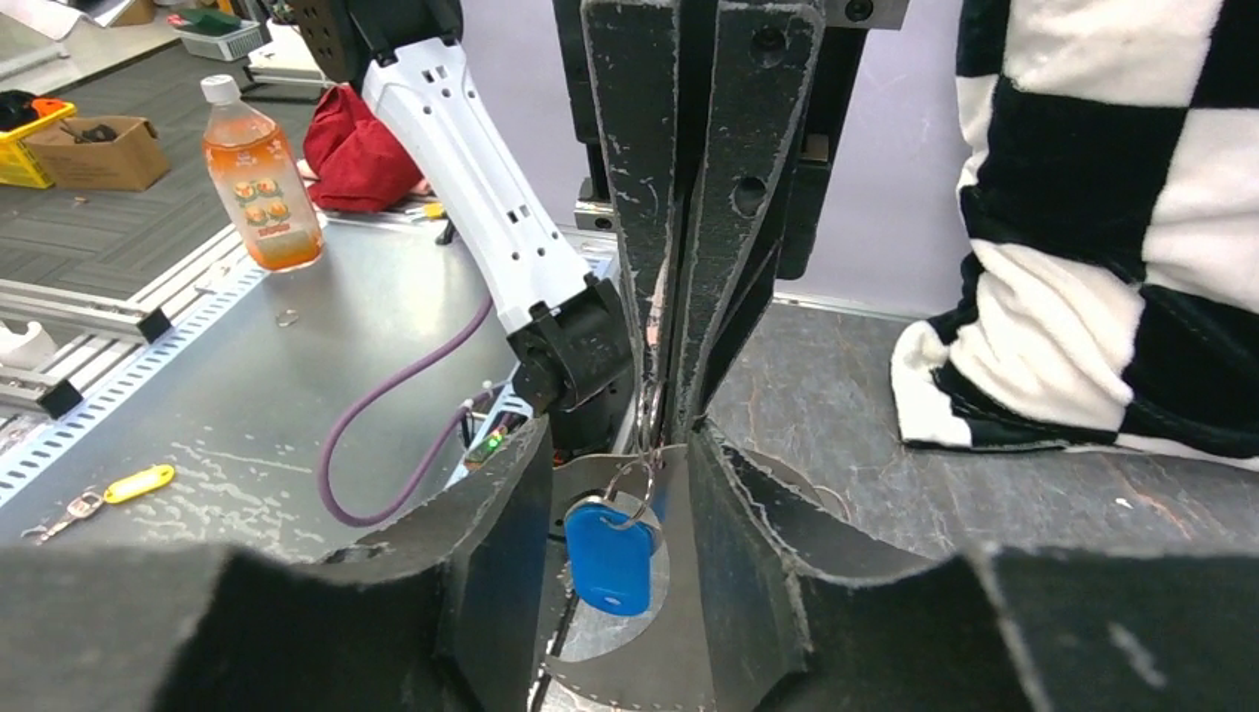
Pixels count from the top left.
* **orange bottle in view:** Yes
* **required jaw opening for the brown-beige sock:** No brown-beige sock visible
